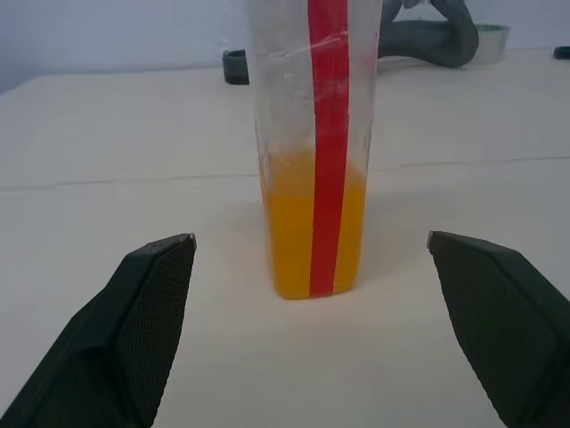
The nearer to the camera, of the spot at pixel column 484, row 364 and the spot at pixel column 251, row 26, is the spot at pixel column 484, row 364.
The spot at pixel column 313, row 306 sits 17.1 cm from the camera.
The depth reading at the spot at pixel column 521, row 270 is 7.1 cm.
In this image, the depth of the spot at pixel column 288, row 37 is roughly 11.5 cm.
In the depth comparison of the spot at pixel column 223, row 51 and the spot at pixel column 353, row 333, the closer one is the spot at pixel column 353, row 333.
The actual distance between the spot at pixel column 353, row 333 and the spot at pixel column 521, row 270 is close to 9.8 cm.
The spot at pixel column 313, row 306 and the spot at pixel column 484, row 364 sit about 10.1 cm from each other.
